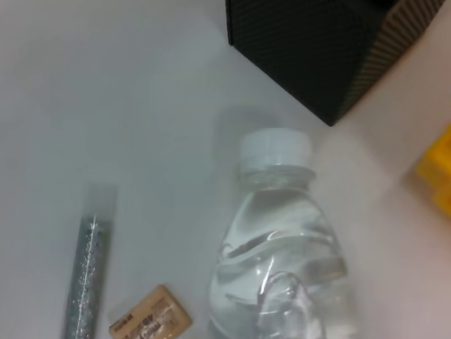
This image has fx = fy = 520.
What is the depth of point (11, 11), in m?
0.30
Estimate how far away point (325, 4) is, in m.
0.19
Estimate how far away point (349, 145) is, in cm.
26.0
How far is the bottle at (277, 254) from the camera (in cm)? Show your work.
True size ~ 5.4 cm
Opposite edges: (219, 255), (341, 253)
Size in pixels = sqrt((341 - 219)**2 + (255 - 253)**2) = 122 px
Distance = focal length * true size / size in pixels = 520 * 5.4 / 122 = 23.0 cm
